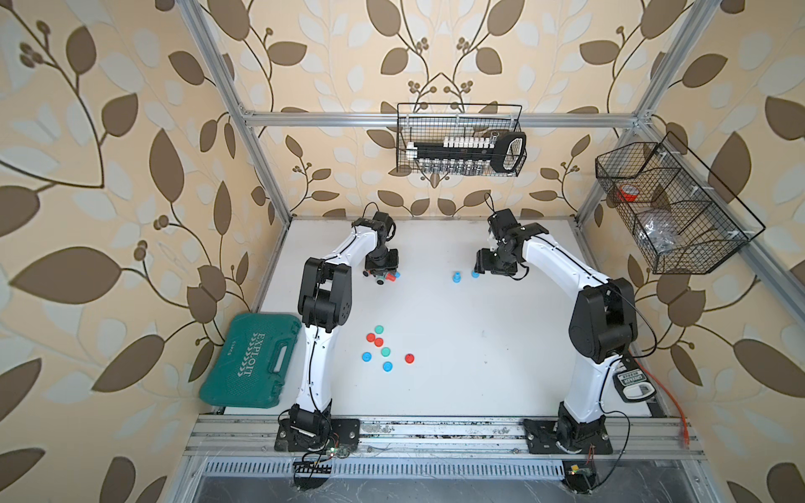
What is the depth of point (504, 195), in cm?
118.6
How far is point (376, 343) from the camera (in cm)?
90.8
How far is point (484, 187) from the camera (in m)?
1.154
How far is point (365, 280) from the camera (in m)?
1.049
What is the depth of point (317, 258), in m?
0.628
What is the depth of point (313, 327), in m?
0.622
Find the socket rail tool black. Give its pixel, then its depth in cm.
(503, 152), 85.1 cm
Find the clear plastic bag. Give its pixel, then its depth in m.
(663, 240), 0.723 m
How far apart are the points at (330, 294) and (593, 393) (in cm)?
54.0
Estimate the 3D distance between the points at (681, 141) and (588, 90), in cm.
27.3
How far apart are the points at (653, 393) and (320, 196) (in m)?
1.204
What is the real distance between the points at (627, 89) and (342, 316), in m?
0.989
